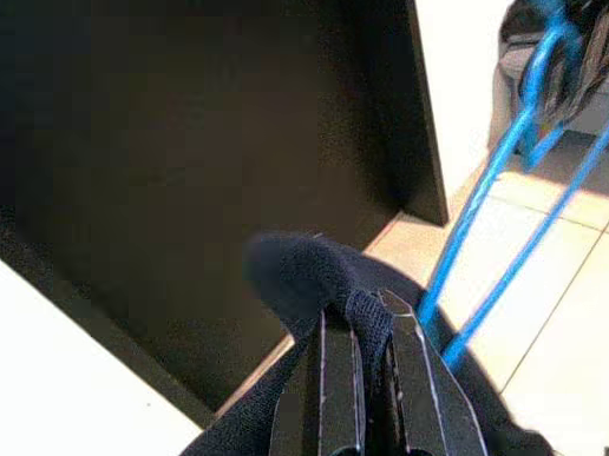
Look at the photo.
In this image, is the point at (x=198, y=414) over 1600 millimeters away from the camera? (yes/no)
no
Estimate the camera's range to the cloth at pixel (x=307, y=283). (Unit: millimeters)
Depth: 112 millimeters.
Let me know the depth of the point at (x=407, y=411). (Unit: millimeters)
About 69 millimeters.
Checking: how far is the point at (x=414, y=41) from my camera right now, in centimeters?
The point at (x=414, y=41) sits about 91.0 centimeters away.
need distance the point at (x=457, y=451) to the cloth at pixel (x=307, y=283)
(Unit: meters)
It's about 0.054 meters.
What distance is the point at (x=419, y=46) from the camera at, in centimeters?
The camera is 92.4 centimeters from the point at (x=419, y=46).
